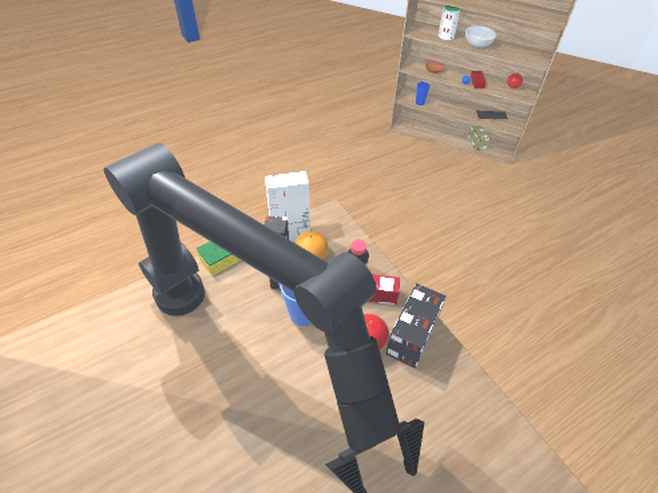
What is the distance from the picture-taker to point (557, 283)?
1.934m

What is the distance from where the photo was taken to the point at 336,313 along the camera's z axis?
0.560m

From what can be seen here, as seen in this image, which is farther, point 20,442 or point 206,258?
point 206,258

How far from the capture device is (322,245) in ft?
3.207

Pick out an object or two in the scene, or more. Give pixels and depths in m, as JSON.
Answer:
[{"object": "box", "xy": [415, 325], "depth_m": 0.829}]

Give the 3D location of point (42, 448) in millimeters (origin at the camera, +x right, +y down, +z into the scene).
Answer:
(-459, 323, 772)

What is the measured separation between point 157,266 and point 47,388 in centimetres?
28.4

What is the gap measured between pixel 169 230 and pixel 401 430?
455mm

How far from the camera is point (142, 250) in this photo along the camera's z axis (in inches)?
79.50

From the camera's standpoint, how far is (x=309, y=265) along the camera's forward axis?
23.08 inches

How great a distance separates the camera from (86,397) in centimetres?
82.5

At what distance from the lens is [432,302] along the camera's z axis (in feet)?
2.822

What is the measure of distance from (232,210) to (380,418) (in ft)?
1.076

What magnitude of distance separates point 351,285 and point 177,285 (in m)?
0.443

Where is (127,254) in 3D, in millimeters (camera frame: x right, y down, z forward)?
(-847, 33, 2004)

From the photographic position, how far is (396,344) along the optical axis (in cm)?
83.3

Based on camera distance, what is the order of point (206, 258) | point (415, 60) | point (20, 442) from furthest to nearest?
point (415, 60) → point (206, 258) → point (20, 442)

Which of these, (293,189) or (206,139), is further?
(206,139)
